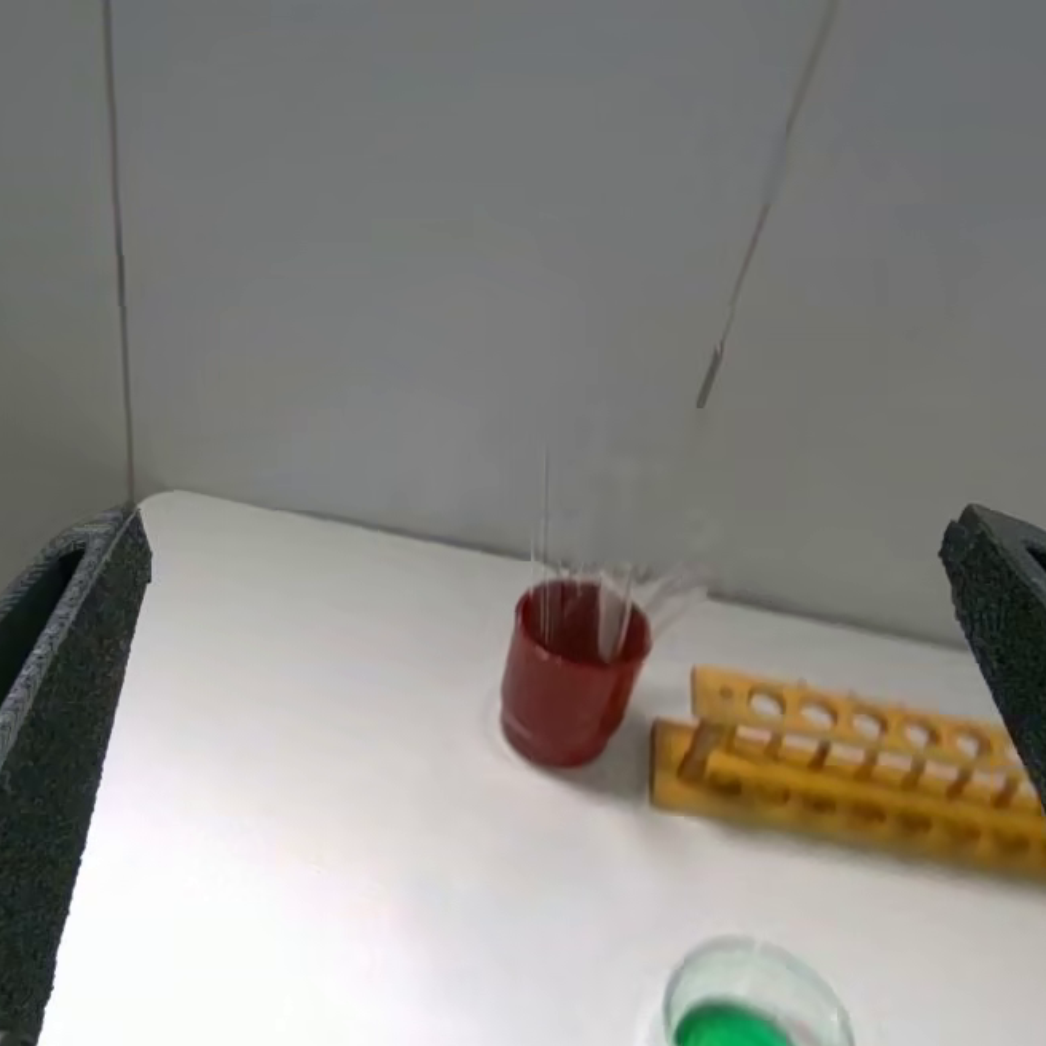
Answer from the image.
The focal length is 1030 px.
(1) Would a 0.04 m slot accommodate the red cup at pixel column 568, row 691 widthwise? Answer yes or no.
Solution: no
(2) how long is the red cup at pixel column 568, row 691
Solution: ~0.113 m
